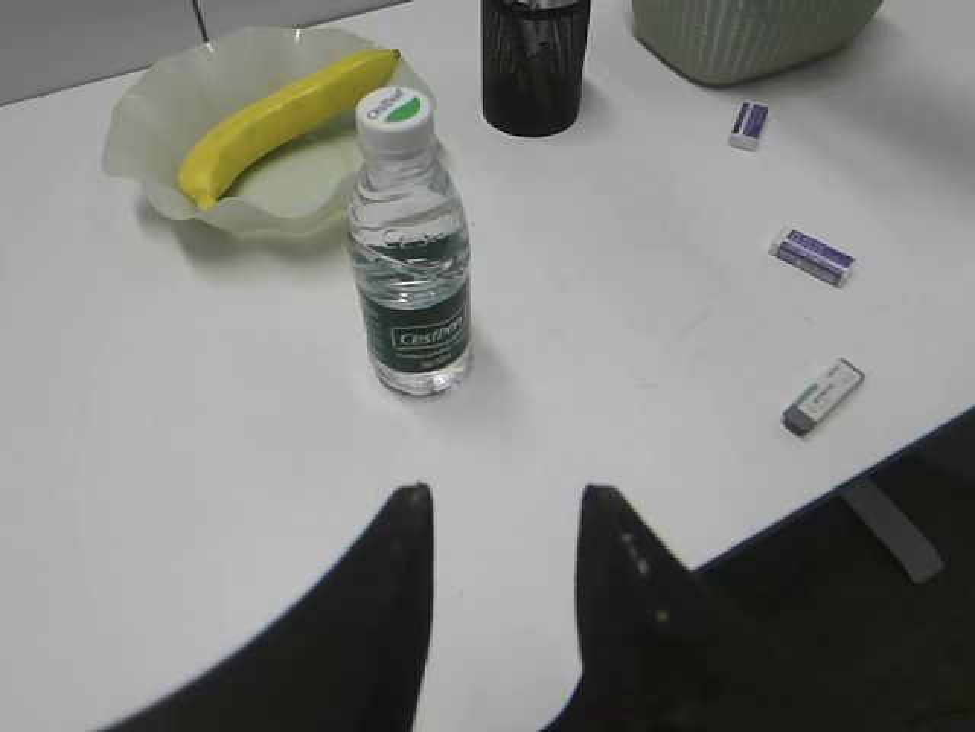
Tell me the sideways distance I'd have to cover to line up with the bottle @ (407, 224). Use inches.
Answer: 1.5 left
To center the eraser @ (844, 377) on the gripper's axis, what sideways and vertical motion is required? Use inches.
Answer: 7.5 right, 3.7 down
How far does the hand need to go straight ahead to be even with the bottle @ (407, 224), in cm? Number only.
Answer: 21.9
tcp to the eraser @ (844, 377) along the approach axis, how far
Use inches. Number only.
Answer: 11.1
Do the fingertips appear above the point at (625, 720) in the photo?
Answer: yes
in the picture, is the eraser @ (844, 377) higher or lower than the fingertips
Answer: higher
